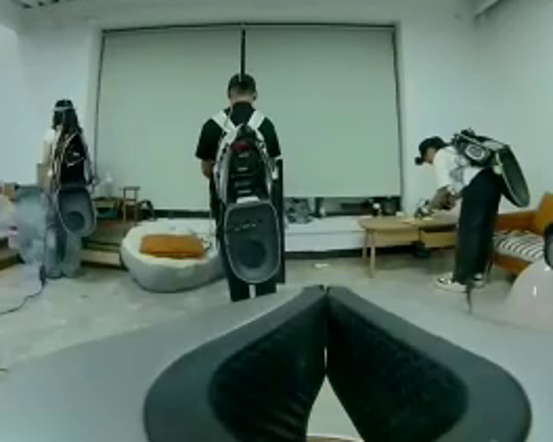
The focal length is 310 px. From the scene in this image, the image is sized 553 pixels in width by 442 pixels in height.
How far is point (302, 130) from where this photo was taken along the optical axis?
3.537 meters

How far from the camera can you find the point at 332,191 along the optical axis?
3.657m

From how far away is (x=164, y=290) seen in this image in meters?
2.787

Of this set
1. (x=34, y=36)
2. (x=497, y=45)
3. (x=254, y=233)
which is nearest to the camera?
(x=254, y=233)

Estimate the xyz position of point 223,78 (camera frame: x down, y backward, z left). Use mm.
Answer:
(-1671, -3489, 676)

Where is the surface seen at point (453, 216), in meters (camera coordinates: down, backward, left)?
(0.022, -2.895, -1.761)

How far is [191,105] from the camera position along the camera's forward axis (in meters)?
3.575

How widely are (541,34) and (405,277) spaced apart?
274.8 centimetres

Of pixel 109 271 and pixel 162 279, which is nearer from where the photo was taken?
pixel 162 279

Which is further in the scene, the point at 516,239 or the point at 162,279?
the point at 162,279

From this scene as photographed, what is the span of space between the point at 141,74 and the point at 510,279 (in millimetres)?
4584

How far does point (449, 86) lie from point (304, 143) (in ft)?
6.245

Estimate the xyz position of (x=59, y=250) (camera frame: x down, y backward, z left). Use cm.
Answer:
(38.0, -296.8, 216.4)

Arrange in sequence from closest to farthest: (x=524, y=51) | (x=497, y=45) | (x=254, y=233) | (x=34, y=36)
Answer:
1. (x=254, y=233)
2. (x=524, y=51)
3. (x=497, y=45)
4. (x=34, y=36)

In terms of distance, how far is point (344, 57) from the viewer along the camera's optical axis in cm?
333.0

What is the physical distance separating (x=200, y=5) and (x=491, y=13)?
3.553 m

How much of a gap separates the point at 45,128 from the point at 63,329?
9.118 ft

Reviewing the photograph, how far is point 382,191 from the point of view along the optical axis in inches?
142.61

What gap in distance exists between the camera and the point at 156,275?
2.733 meters

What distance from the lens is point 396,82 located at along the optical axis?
131.81 inches

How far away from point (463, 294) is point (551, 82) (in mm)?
2143

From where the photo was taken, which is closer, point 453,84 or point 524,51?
point 524,51

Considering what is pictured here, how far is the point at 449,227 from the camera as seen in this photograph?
2717 mm
